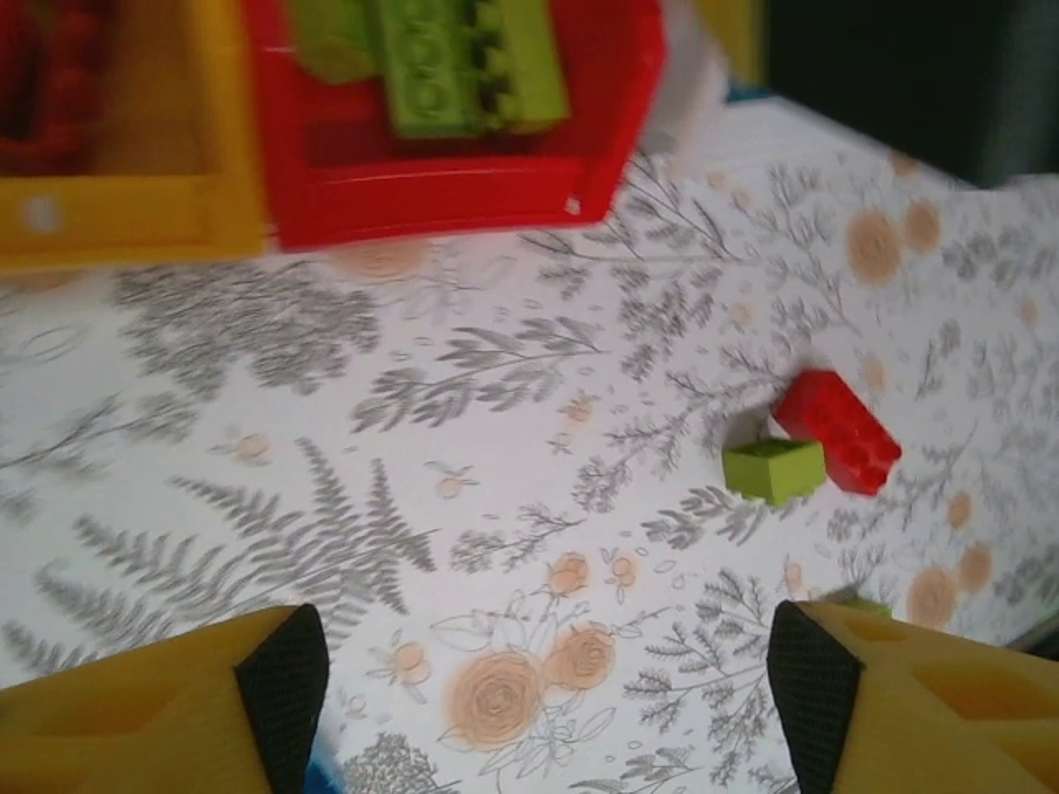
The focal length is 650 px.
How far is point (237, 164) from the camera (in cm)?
17.3
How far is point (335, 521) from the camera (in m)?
0.24
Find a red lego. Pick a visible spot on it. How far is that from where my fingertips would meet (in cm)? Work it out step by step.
Where the fingertips would meet: pixel (547, 633), depth ≈ 9.4 cm
Red lego: pixel (821, 409), depth ≈ 30.2 cm
Forward = object depth − fingertip depth = 30.2 − 9.4 = 20.8 cm
Right of the fingertips ≈ 13.3 cm
Down from the fingertips ≈ -2.9 cm
Straight-line distance = √(forward² + right² + down²) = √(20.8² + 13.3² + (-2.9)²) = 24.9 cm
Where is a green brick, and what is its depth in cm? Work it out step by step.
Location: (773, 470)
Edge pixels: (725, 473), (824, 473)
Size in pixels = 824 − 725 = 99 px
Real size ≈ 4.3 cm
Distance = focal length × real size / size in pixels = 650 × 4.3 / 99 = 28.2 cm
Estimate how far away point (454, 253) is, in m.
0.25
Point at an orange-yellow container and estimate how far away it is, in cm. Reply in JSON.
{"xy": [171, 186], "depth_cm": 17.5}
